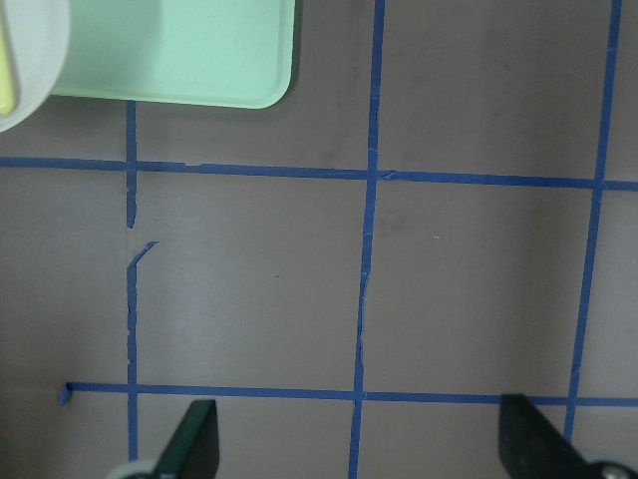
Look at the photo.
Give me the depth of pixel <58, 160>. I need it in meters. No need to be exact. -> 0.47 meters
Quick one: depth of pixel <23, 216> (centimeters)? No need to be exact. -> 48 centimeters
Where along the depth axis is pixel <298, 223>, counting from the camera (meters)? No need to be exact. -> 0.48 meters
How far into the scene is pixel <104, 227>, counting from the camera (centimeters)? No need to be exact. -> 48 centimeters
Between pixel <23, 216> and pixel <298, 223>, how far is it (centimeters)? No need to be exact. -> 29 centimeters
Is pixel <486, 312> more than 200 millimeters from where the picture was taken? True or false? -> True
